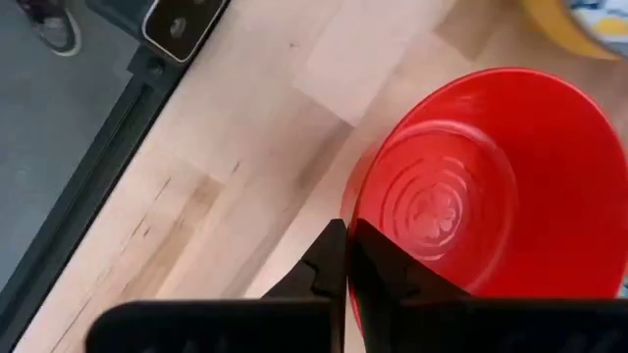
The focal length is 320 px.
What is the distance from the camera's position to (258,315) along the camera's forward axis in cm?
3.5

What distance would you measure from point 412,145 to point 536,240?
7.3 cm

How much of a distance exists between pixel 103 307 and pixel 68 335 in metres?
0.03

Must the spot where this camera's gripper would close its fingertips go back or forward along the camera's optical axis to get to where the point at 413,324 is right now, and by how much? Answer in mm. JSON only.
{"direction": "back", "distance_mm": 58}

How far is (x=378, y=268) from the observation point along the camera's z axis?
0.07 m

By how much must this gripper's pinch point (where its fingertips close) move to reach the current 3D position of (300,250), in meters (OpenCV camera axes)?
(-0.021, 0.024, 0.078)

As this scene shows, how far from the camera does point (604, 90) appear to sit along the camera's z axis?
19.0 centimetres

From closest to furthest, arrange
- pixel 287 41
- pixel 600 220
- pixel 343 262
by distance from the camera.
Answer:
1. pixel 343 262
2. pixel 600 220
3. pixel 287 41

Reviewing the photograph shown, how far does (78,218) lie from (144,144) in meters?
0.06

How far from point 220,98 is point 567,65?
20.4 centimetres

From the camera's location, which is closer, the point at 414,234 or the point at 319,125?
the point at 414,234

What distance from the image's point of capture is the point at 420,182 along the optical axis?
147mm

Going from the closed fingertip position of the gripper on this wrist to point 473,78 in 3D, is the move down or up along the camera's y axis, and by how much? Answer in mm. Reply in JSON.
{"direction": "up", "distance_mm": 53}

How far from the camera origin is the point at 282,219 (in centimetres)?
18.5

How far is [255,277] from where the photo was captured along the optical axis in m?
0.19

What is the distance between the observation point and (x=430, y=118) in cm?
13.8

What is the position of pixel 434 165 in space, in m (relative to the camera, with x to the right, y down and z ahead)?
(0.054, -0.006, 0.147)

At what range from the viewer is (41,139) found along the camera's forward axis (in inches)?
30.26

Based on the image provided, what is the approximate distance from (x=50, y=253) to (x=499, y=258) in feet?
0.79

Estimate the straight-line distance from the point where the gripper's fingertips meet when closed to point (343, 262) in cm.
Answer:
3.6

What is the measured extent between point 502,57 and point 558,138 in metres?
0.07

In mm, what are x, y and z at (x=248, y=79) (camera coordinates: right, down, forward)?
(-38, -54, 175)

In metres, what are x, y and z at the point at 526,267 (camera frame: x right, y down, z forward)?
(0.096, 0.041, 0.145)

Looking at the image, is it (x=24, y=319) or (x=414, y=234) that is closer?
(x=414, y=234)

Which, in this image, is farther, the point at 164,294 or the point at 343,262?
the point at 164,294

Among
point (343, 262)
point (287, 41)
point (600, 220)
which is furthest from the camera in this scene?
point (287, 41)

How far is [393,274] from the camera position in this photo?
0.219 feet
